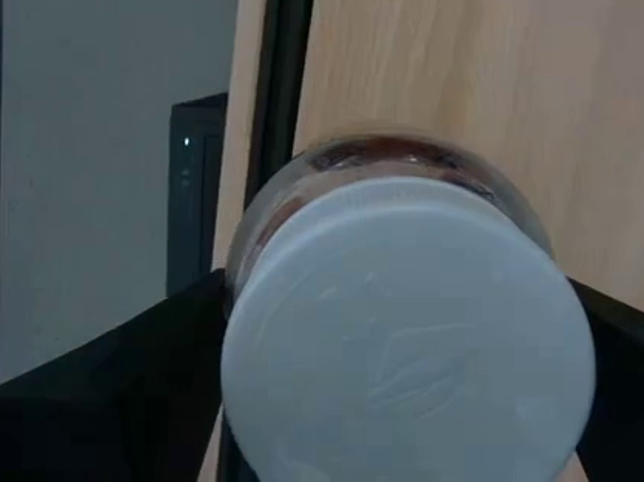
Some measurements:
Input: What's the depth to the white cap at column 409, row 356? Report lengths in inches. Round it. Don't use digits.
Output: Three inches
